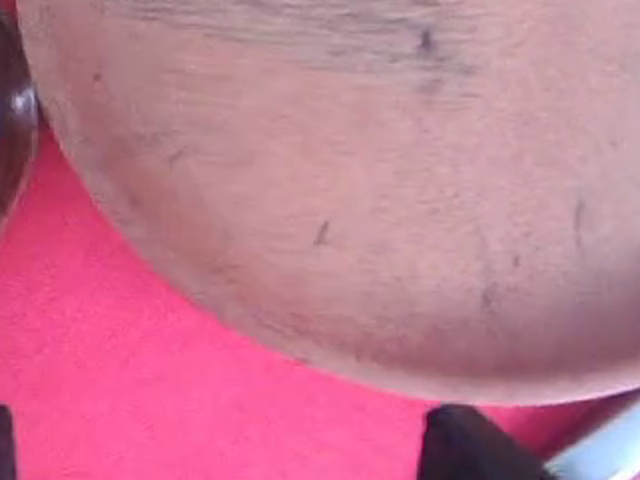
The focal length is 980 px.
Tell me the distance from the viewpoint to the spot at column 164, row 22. 16.6 cm
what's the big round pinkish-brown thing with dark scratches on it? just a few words a shallow wooden-looking dish
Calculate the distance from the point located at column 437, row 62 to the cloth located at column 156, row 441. 8.0 cm
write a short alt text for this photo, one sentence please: a worn, round pinkish-brown dish sits on a bright pink-red surface, with parts of other objects at the edges.
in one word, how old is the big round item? unknown
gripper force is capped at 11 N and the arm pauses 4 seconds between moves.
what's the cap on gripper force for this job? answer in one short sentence the gripper force is capped at 11 N.
